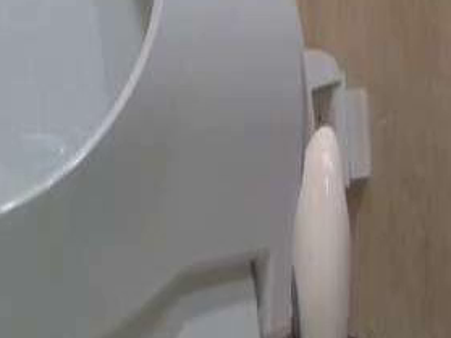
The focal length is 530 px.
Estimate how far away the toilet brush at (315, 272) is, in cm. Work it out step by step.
Real size ≈ 2.0 cm
Edges: (295, 272), (349, 272)
Size in the image = 349 − 295 = 54 px
Depth = focal length × real size ÷ size in the image = 530 × 2.0 ÷ 54 = 19.6 cm
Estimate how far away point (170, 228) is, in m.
0.27
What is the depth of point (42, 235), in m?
0.23
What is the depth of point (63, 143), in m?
0.29
